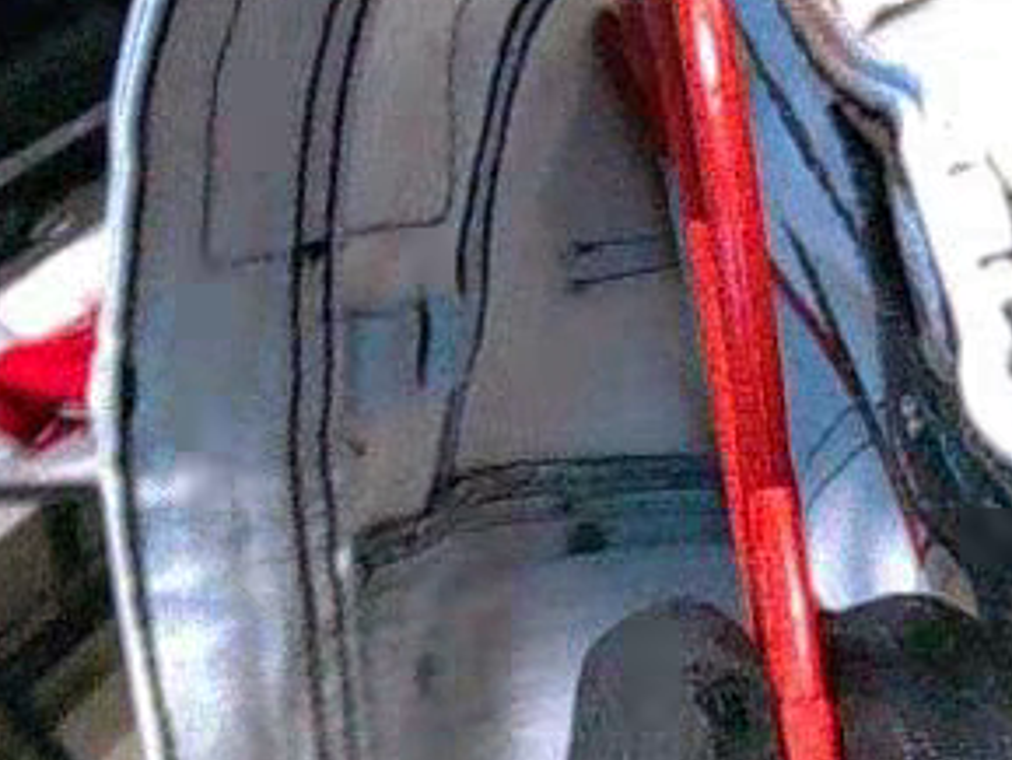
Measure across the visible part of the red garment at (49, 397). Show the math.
Actual size ≈ 5.4 cm
Opposite edges: (28, 340), (64, 435)
Apparent size = √((64 − 28)² + (435 − 340)²) = 102 px
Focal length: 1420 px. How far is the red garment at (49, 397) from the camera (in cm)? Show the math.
Depth = focal length × actual size ÷ apparent size = 1420 × 5.4 ÷ 102 = 75.2 cm
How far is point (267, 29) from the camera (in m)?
0.14
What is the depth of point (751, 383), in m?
0.09
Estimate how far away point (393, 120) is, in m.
0.16
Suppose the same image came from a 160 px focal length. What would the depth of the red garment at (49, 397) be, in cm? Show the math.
Depth = focal length × actual size ÷ apparent size = 160 × 5.4 ÷ 102 = 8.5 cm
